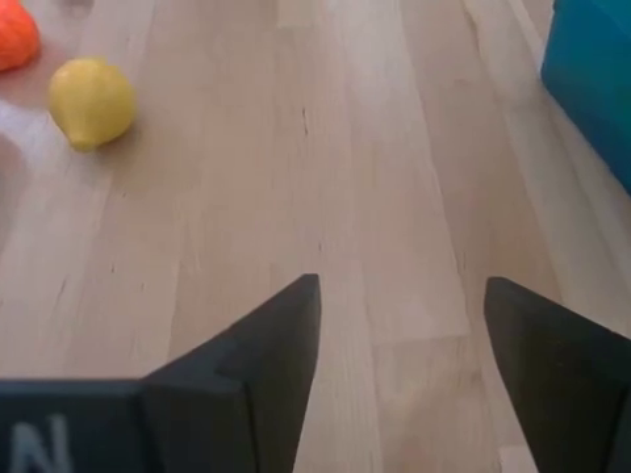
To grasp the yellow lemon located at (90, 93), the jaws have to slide left.
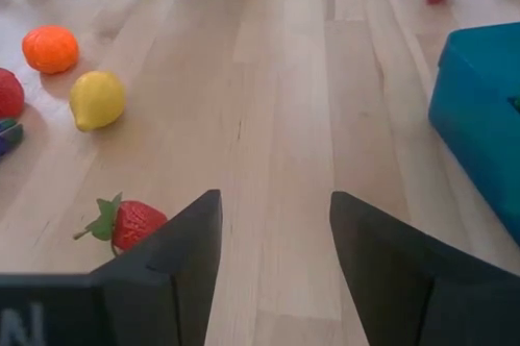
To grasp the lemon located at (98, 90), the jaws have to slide left.
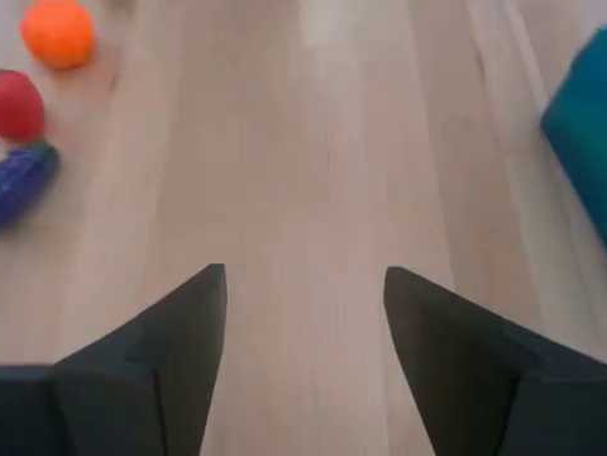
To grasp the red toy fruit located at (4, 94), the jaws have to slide left.
